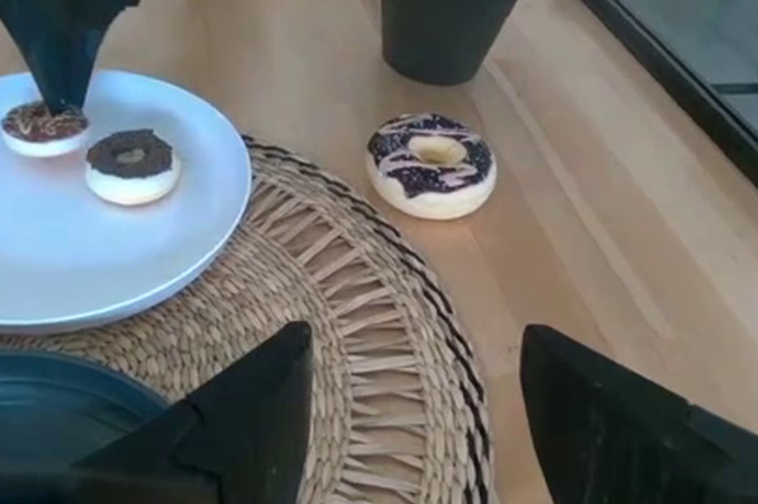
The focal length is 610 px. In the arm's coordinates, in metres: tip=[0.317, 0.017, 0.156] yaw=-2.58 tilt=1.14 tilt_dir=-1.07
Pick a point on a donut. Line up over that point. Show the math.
Donut: pixel (45, 124)
Where the gripper would land: below the image
Gap right in the image ≈ -0.174 m
Gap up in the image ≈ 0.224 m
Image right, in the arm's axes = (cos(yaw), sin(yaw)) = (cos(-2.58), sin(-2.58)) = (-0.846, -0.533)
Image up, in the arm's axes = (-sin(yaw), cos(yaw)) = (0.533, -0.846)
Move = gap right × image right + gap up × image up = -0.174 × (-0.846, -0.533) + 0.224 × (0.533, -0.846) = (0.267, -0.097) m
Target = tip + move = (0.317, 0.017) + (0.267, -0.097) = (0.584, -0.080) m
Length of the move = √(0.267² + (-0.097)²) = 0.284 m
Lined up already (within 0.02 m)? 0.284 ≥ 0.02, so no
